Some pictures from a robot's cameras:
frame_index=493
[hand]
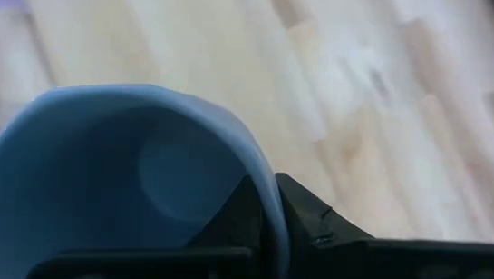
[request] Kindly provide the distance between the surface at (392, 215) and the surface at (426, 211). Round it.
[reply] About 0.04 meters.
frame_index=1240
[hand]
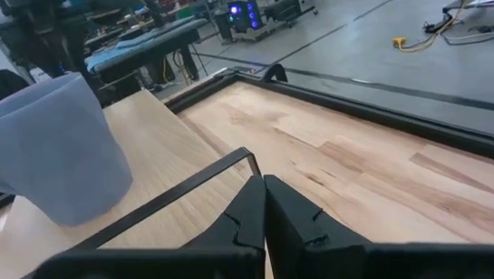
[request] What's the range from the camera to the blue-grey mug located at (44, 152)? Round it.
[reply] About 0.18 meters.
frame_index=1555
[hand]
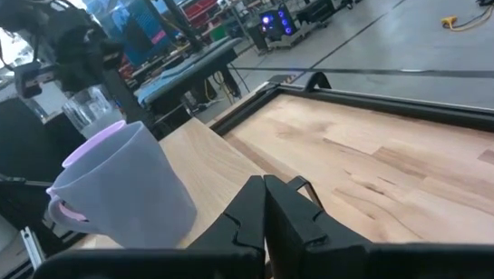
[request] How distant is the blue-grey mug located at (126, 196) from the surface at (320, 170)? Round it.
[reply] About 0.33 meters.
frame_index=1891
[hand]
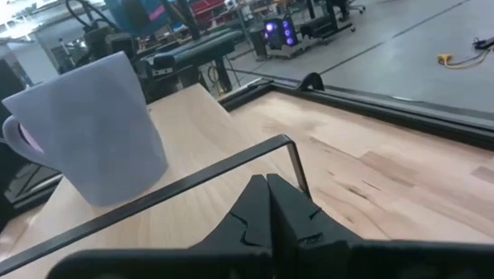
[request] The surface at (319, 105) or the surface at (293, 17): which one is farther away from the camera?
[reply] The surface at (293, 17).
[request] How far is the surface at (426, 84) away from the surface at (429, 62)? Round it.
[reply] About 0.52 meters.
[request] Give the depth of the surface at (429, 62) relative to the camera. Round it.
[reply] About 2.82 meters.
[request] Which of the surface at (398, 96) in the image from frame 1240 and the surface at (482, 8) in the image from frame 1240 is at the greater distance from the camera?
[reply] The surface at (482, 8) in the image from frame 1240.
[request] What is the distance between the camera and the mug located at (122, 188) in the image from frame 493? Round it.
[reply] About 0.14 meters.
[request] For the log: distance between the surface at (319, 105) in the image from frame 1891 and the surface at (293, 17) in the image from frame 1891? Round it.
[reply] About 4.67 meters.
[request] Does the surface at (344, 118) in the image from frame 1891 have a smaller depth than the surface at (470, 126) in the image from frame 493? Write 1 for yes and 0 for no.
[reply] 0
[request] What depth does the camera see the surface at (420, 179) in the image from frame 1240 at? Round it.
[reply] About 0.35 meters.
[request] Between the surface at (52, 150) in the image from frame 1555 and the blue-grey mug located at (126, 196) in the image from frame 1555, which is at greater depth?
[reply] The surface at (52, 150) in the image from frame 1555.
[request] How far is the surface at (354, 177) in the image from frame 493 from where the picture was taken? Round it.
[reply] About 0.38 meters.
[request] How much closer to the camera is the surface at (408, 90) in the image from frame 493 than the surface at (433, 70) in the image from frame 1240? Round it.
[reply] 1.93 meters.
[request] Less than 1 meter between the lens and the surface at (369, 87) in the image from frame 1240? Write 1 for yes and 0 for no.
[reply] 0
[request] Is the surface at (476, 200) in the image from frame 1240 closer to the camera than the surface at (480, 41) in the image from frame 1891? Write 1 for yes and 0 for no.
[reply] 1
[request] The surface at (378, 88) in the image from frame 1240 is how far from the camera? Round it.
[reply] About 2.32 meters.
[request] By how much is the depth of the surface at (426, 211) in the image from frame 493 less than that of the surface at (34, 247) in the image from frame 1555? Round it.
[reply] 0.29 meters.
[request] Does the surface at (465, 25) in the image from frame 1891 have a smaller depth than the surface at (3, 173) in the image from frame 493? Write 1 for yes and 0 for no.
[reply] 0
